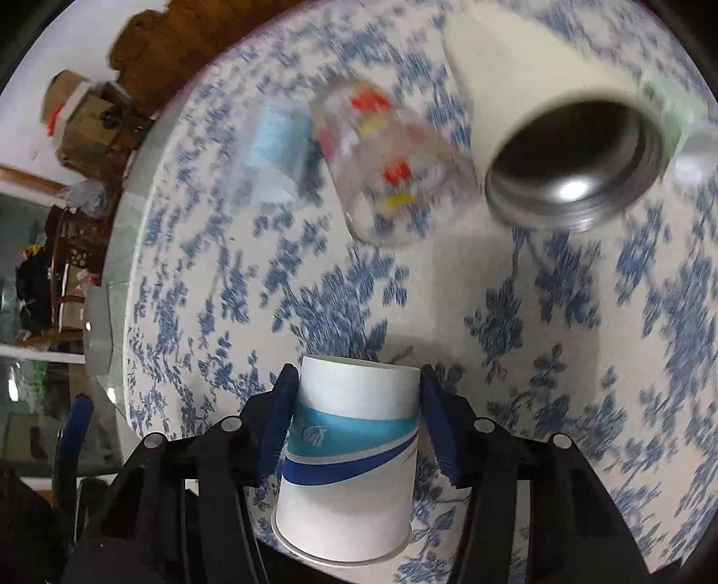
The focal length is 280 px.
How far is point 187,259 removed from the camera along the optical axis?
0.26 m

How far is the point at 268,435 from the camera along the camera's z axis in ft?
0.25

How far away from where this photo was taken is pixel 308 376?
0.10 m

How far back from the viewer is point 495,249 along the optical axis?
0.429 feet

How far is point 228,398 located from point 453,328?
0.18m

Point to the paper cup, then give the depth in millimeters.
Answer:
(350, 454), 86 millimeters

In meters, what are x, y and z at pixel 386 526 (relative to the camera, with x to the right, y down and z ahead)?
(0.011, 0.089, 0.083)

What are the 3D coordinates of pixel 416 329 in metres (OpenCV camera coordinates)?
(0.031, 0.014, 0.145)

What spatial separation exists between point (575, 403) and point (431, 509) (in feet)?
0.32

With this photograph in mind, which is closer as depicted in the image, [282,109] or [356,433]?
[356,433]

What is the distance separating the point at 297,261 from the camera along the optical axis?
18.6cm

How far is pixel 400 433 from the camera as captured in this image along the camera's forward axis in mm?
93

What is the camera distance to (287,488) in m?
0.09

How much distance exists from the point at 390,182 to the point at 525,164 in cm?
8.0

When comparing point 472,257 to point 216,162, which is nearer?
point 472,257

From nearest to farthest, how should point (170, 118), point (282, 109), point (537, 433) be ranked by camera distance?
point (537, 433), point (282, 109), point (170, 118)

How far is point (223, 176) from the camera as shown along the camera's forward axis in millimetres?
255

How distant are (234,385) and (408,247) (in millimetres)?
168
